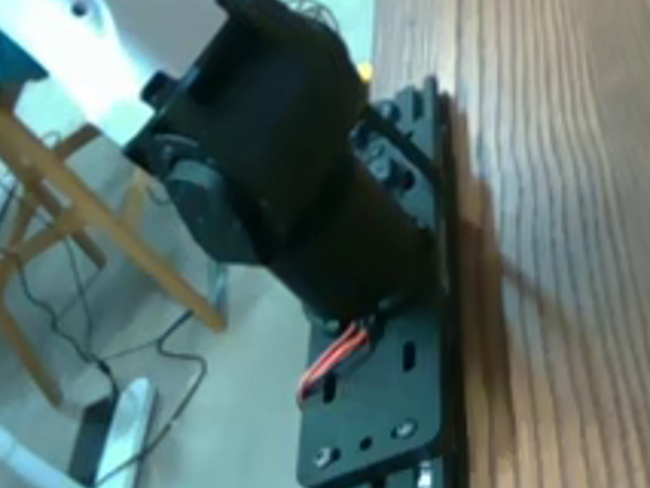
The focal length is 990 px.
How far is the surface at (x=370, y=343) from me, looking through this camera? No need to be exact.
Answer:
The distance between the lens and the surface at (x=370, y=343) is 44 centimeters.
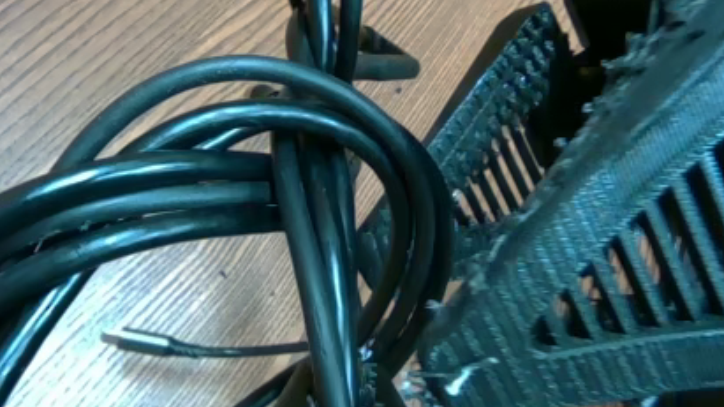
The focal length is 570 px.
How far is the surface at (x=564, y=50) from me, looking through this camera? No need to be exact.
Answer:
The distance between the lens and the surface at (x=564, y=50) is 14 centimeters.
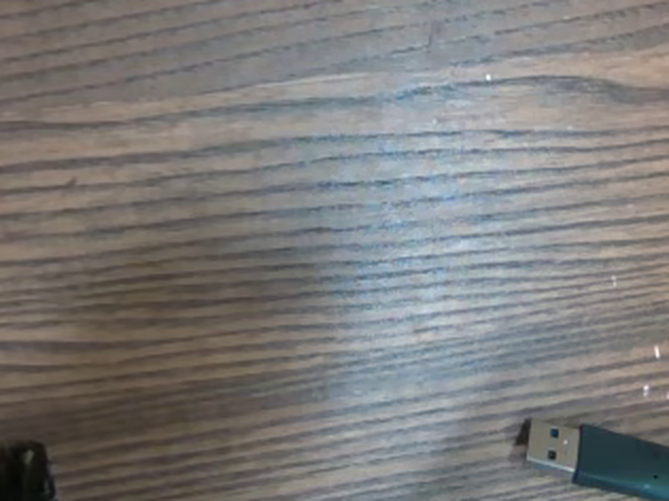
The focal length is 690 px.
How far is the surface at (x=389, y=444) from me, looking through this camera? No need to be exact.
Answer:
The distance between the lens and the surface at (x=389, y=444) is 18 centimeters.
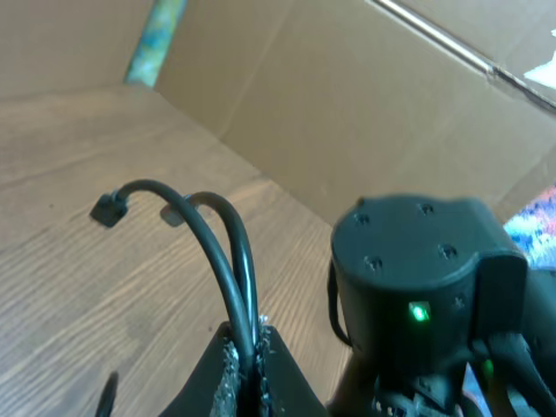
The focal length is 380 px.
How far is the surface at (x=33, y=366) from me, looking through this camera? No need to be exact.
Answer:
The distance between the lens and the surface at (x=33, y=366) is 35 centimeters.
